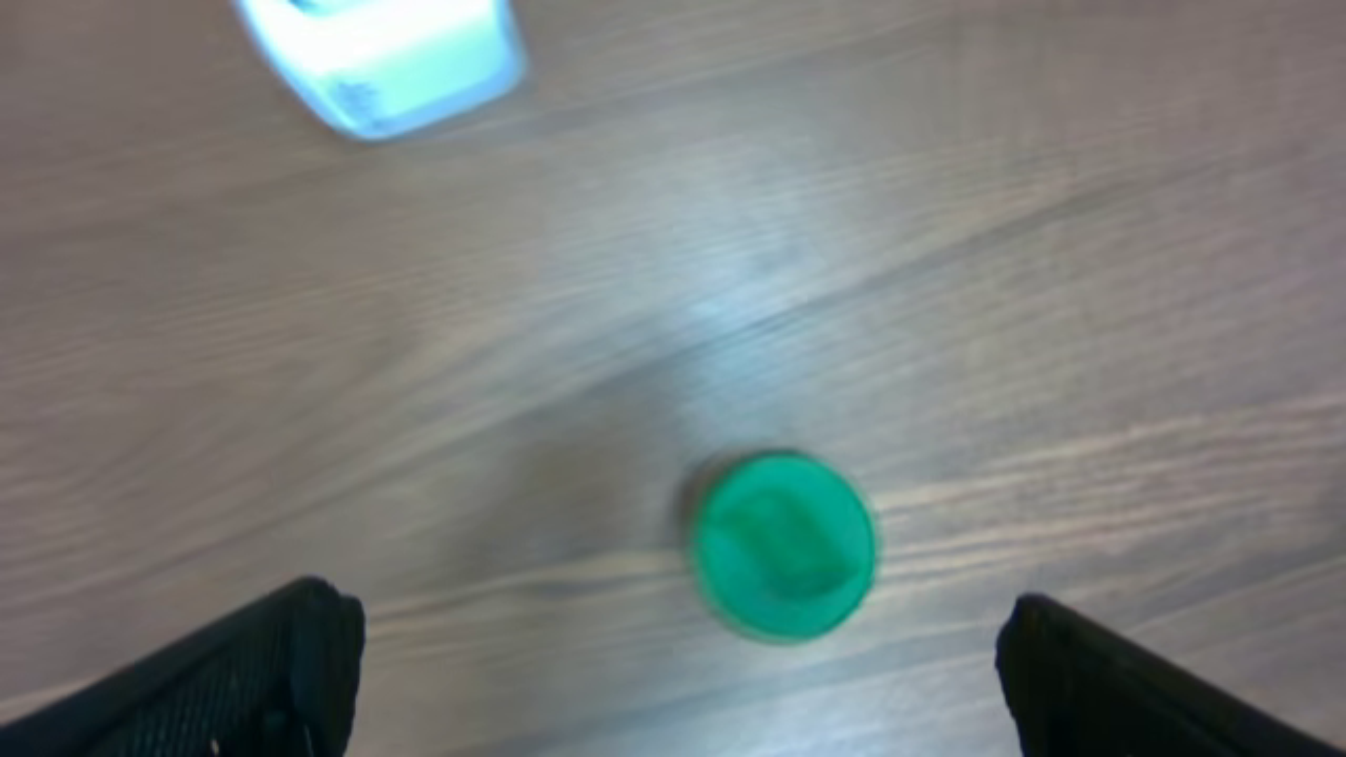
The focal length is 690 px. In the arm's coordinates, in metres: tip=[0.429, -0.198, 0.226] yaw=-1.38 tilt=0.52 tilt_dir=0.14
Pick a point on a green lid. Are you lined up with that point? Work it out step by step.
Green lid: at (783, 526)
Where the gripper would land: (656, 485)
Error right in the picture ≈ 0.043 m
Error up in the picture ≈ -0.007 m
Picture right, in the arm's axes = (cos(yaw), sin(yaw)) = (cos(-1.38), sin(-1.38)) = (0.190, -0.982)
Picture up, in the arm's axes = (-sin(yaw), cos(yaw)) = (0.982, 0.190)
Move = error right × picture right + error up × picture up = 0.043 × (0.190, -0.982) + (-0.007) × (0.982, 0.190) = (0.001, -0.044) m
New position = tip + move = (0.429, -0.198) + (0.001, -0.044) = (0.430, -0.242) m
Distance to move = √(0.001² + (-0.044)²) = 0.044 m
Lined up (within 0.02 m)? 0.044 ≥ 0.02, so no
